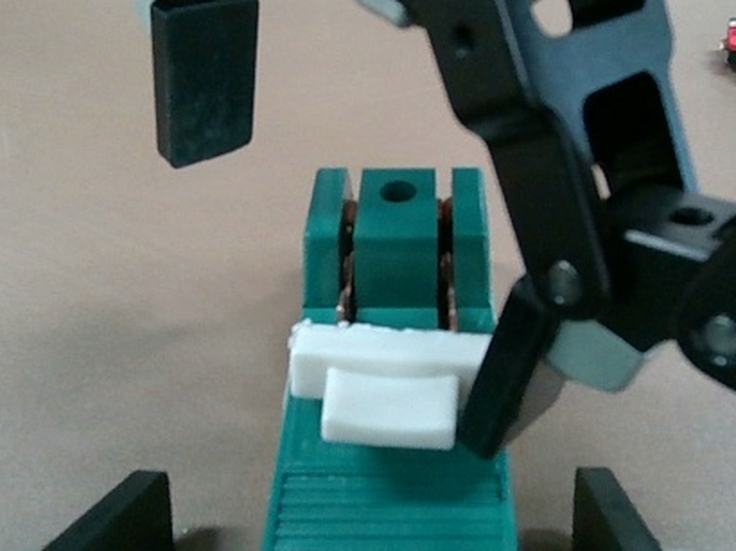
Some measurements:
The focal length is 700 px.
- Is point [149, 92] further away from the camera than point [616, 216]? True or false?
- true
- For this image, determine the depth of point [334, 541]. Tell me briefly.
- Estimated at 0.117 m.
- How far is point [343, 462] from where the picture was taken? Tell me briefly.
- Somewhere near 0.127 m.
